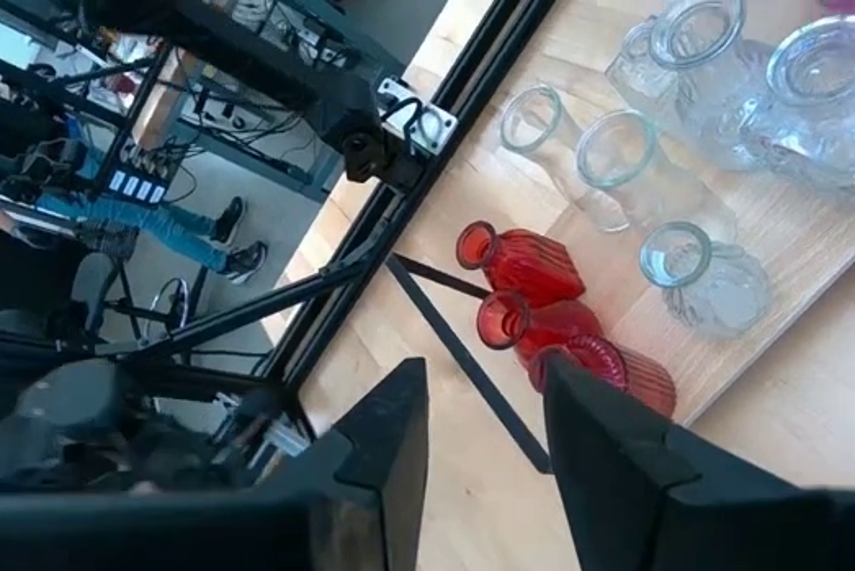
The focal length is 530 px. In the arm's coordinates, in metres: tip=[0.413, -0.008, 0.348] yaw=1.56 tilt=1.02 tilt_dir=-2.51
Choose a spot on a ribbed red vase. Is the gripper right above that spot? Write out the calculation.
Ribbed red vase: at (523, 260)
Going straight down, the gripper lands at: (825, 467)
Gap right in the image ≈ -0.139 m
Gap up in the image ≈ 0.152 m
Image right, in the arm's axes = (cos(yaw), sin(yaw)) = (cos(1.56), sin(1.56)) = (0.011, 1.000)
Image up, in the arm's axes = (-sin(yaw), cos(yaw)) = (-1.000, 0.011)
Move = gap right · image right + gap up · image up = -0.139 · (0.011, 1.000) + 0.152 · (-1.000, 0.011) = (-0.154, -0.137) m
Goal = tip + move = (0.413, -0.008) + (-0.154, -0.137) = (0.259, -0.145) m
Length of the move = √((-0.154)² + (-0.137)²) = 0.206 m
Lined up (within 0.02 m)? 0.206 ≥ 0.02, so no
